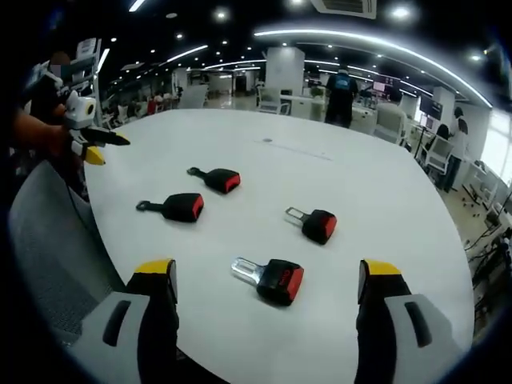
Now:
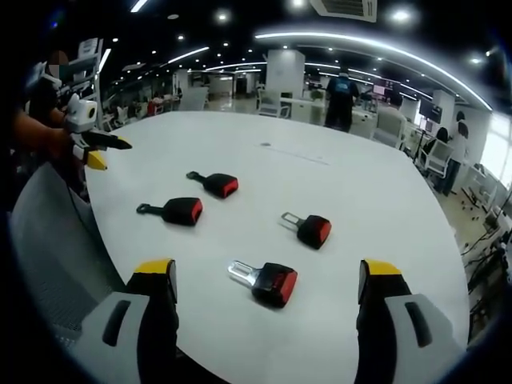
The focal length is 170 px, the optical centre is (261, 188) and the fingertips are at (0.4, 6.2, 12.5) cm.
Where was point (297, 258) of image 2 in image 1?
[302, 254]
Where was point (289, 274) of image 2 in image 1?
[295, 271]
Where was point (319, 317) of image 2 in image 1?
[326, 314]
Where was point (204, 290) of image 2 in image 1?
[206, 289]
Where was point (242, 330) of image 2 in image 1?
[247, 329]
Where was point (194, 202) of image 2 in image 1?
[194, 197]
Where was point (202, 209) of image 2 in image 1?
[204, 205]
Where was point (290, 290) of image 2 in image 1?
[297, 288]
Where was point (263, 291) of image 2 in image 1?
[268, 288]
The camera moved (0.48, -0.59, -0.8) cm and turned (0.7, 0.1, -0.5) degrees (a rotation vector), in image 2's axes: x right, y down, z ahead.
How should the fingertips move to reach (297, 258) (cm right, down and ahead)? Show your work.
In image 1: (302, 254)
Lens distortion: small
Corrected for the turn = (302, 254) rotated by (-0.7, -0.1, 0.5) degrees = (301, 257)
Parallax in x = 301 - 297 = 4 px, too small to triangulate
Depth: about 25.1 cm
Right of the camera: about 5.7 cm
Down from the camera: about 11.2 cm
Offset = (right, down, depth) - fingertips = (5.7, 11.2, 25.1) - (0.4, 6.2, 12.5) = (5.3, 5.0, 12.6) cm
Would closing now pinch that exact spot? no
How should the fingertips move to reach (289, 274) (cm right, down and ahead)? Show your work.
In image 1: (295, 271)
Lens distortion: small
Corrected for the turn = (295, 271) rotated by (-0.7, -0.1, 0.5) degrees = (294, 274)
Parallax in x = 294 - 289 = 5 px, too small to triangulate
Depth: about 19.2 cm
Right of the camera: about 3.5 cm
Down from the camera: about 10.8 cm
Offset = (right, down, depth) - fingertips = (3.5, 10.8, 19.2) - (0.4, 6.2, 12.5) = (3.1, 4.6, 6.7) cm
Would closing now pinch that exact spot? no
